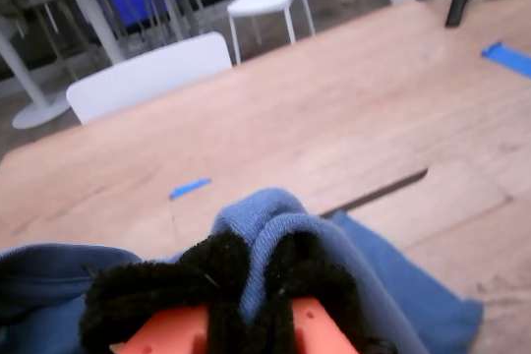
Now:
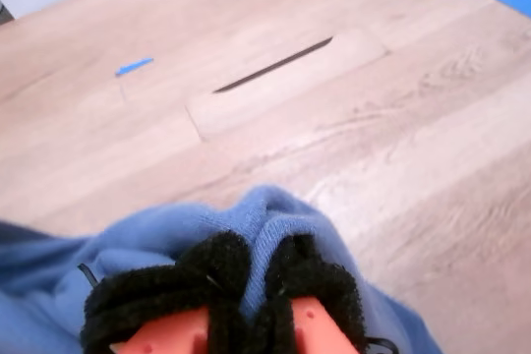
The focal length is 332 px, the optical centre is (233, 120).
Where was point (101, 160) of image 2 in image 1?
hidden
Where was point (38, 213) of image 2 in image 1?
out of view
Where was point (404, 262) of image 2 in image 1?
out of view
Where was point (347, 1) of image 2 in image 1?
[439, 123]
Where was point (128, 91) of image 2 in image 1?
[180, 220]
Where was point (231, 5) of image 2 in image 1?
[297, 120]
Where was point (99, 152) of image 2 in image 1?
hidden
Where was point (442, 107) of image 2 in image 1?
out of view
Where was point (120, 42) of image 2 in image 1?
[178, 157]
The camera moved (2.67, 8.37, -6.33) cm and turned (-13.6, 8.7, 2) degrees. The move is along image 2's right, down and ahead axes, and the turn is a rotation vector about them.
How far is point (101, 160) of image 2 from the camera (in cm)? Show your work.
In image 1: hidden, so can't triangulate
Depth ~ 48.8 cm
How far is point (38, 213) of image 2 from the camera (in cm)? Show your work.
In image 1: out of view, so can't triangulate
Depth ~ 45.1 cm
